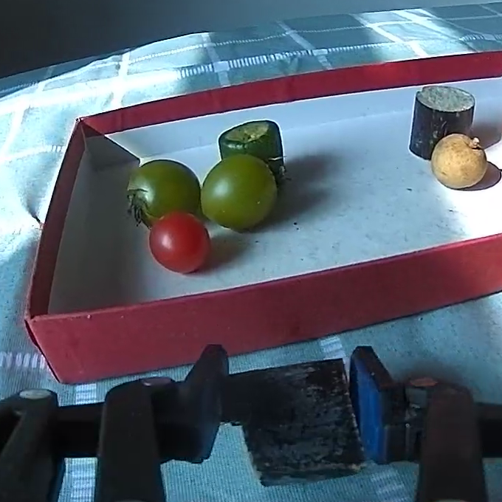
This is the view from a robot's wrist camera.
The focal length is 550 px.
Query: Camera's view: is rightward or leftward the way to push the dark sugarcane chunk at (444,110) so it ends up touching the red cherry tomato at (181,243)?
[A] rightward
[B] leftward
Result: B
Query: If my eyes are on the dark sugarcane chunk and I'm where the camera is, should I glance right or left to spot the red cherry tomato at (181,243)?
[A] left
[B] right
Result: A
